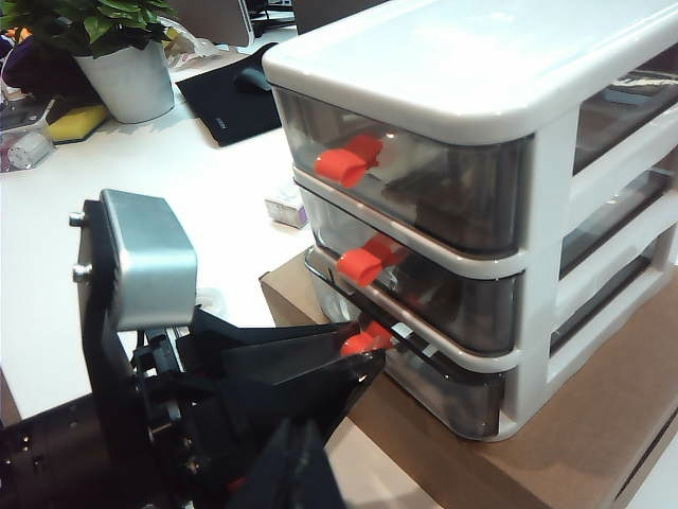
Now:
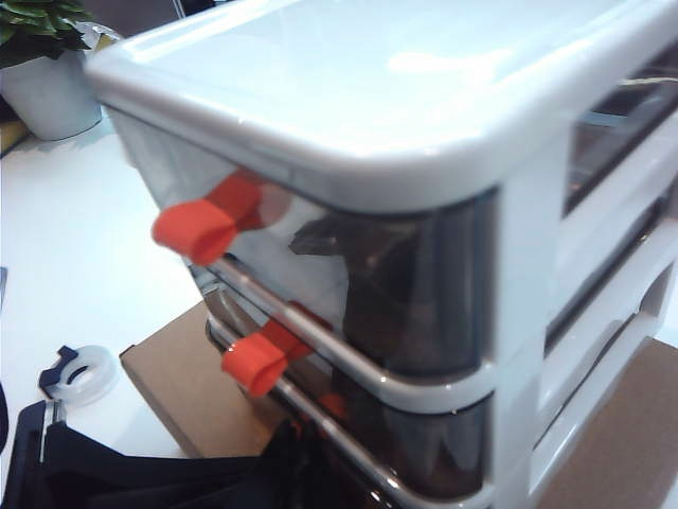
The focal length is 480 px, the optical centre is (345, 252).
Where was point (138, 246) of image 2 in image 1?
[228, 213]
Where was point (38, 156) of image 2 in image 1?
[122, 136]
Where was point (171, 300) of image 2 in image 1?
[264, 255]
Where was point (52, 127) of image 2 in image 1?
[133, 111]
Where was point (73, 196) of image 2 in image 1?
[162, 171]
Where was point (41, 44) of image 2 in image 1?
[128, 36]
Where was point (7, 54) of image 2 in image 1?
[102, 43]
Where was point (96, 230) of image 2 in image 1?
[189, 199]
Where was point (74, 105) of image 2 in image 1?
[154, 92]
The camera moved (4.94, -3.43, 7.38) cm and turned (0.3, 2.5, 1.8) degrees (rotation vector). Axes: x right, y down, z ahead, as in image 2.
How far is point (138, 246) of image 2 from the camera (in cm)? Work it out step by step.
In image 1: (228, 213)
Lens distortion: small
Without the rotation = (228, 213) rotated by (-0.3, -2.5, -1.8) degrees = (204, 219)
Shift in x = 204 - 138 = 66 px
Pixels from centre = 204 - 345 = -141 px
Depth = (focal length · move right - pixels from centre · move ahead) / shift = (480 · 4.94 - (-141) · 7.38) / 66 = (2371.2 - (-1040.58)) / 66 = 3411.78 / 66 = 51.7 cm
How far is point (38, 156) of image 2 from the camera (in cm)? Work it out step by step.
In image 1: (122, 136)
Lens distortion: small
Without the rotation = (122, 136) rotated by (-0.3, -2.5, -1.8) degrees = (93, 144)
Shift in x = 93 - 38 = 55 px
Pixels from centre = 93 - 345 = -252 px
Depth = (focal length · move right - pixels from centre · move ahead) / shift = (480 · 4.94 - (-252) · 7.38) / 55 = (2371.2 - (-1859.76)) / 55 = 4230.96 / 55 = 76.9 cm
